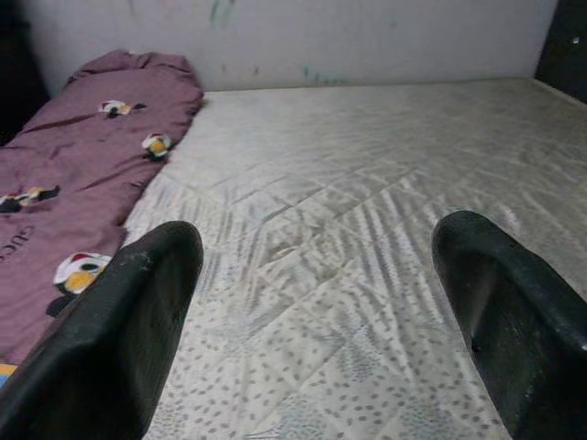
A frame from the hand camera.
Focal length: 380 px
Question: The spot at (x=24, y=264) vs the spot at (x=359, y=144): is the first one farther from the camera? (yes/no)
Answer: No

Question: How far is the spot at (x=237, y=272) from where the picture was taken? Measure in centimeters.
Answer: 58.6 centimeters

Question: What is the distance between the camera and the spot at (x=340, y=258)? Measure in centimeters.
Answer: 60.4 centimeters

Question: the camera and the spot at (x=195, y=251) less than 7 centimeters apart? (yes/no)
Answer: No

